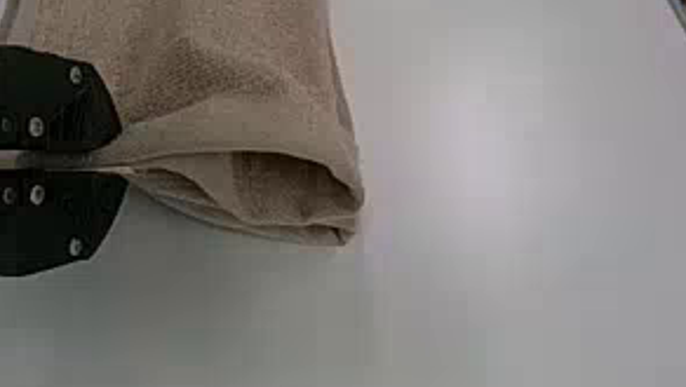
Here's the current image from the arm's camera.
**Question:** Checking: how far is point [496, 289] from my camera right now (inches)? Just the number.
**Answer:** 10.0

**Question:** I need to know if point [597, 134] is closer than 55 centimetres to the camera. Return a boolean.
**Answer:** True

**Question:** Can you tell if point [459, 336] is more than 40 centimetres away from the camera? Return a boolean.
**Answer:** False

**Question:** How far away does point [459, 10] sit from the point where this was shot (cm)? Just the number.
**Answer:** 35.7

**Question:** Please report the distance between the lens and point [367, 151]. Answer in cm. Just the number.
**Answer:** 26.7

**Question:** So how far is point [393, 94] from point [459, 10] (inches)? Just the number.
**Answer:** 4.3

